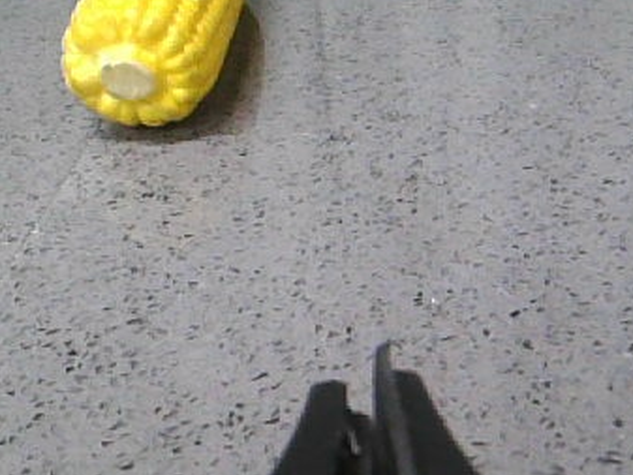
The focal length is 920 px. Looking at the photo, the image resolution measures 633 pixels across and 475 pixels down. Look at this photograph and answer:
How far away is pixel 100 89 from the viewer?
30.3 centimetres

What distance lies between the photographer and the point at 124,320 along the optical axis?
23.8 centimetres

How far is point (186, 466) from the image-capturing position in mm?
196

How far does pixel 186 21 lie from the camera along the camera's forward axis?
0.982 feet

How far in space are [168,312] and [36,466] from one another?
52mm

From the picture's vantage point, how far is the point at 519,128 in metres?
0.301

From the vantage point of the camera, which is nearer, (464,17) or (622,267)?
(622,267)

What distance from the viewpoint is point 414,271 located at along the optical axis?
0.243 meters

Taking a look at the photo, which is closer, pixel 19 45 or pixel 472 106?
pixel 472 106

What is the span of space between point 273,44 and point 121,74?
0.318 ft

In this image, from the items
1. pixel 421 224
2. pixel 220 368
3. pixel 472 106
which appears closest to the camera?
pixel 220 368

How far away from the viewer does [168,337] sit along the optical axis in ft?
0.757

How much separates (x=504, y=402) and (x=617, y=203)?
3.40 inches

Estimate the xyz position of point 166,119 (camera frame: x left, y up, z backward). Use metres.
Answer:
(0.050, 0.039, -0.308)

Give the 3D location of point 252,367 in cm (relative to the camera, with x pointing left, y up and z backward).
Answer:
(1.5, -3.0, -21.9)

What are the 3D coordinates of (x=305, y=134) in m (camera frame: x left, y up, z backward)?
(0.004, 0.035, -0.310)

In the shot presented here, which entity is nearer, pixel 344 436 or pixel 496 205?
pixel 344 436

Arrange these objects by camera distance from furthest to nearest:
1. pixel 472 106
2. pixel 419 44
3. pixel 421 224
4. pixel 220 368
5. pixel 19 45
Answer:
1. pixel 19 45
2. pixel 419 44
3. pixel 472 106
4. pixel 421 224
5. pixel 220 368

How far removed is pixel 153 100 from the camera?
0.991 ft

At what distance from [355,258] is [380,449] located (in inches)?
6.06

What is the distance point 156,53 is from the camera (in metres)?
0.296

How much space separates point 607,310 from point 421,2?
215mm

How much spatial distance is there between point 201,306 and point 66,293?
38 millimetres
